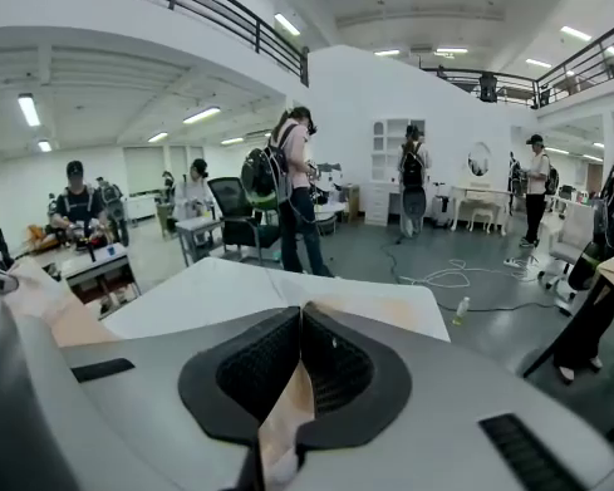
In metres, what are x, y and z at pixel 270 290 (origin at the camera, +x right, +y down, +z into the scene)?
(-0.090, 0.114, 0.470)

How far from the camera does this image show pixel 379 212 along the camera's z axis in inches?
122.23

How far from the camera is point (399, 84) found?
2.427 metres

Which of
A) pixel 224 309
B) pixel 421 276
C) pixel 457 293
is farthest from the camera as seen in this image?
pixel 421 276

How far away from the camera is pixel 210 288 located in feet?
1.549

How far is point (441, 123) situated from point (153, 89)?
4.883m

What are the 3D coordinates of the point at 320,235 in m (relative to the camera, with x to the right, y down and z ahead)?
(0.212, -0.150, 2.884)

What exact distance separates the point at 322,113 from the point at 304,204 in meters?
3.032

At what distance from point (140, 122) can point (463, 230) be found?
270.77 inches

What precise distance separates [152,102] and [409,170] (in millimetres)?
4479

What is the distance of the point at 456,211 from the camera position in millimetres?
2660

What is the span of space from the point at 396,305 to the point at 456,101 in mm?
3923

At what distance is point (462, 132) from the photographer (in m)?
2.365

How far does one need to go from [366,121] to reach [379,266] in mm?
2648

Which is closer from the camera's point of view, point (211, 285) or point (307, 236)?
point (211, 285)

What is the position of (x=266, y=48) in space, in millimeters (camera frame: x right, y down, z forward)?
(-713, -3472, 2260)

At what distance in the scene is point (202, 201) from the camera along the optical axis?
7.071 ft

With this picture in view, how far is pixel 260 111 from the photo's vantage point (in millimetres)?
3582

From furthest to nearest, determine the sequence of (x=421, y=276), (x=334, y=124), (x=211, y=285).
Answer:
(x=334, y=124) → (x=421, y=276) → (x=211, y=285)

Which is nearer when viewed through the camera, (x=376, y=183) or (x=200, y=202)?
(x=200, y=202)

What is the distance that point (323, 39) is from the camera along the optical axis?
3494 mm

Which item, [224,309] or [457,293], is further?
[457,293]

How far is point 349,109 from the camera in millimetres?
2950
